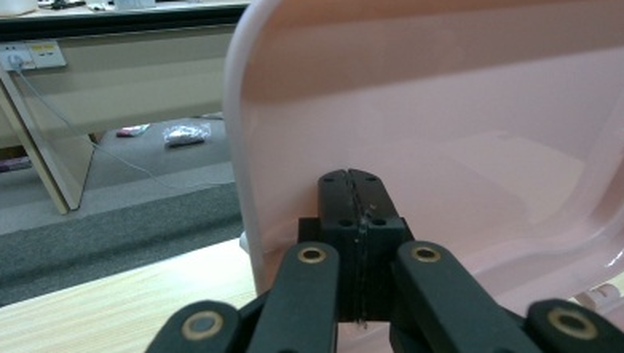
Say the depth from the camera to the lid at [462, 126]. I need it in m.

0.162

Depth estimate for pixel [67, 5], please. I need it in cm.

121.8

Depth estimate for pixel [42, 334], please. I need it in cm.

31.5

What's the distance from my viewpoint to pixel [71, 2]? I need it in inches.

49.9

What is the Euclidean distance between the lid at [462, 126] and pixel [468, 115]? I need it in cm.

0.6

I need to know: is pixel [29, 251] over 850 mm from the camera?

Yep

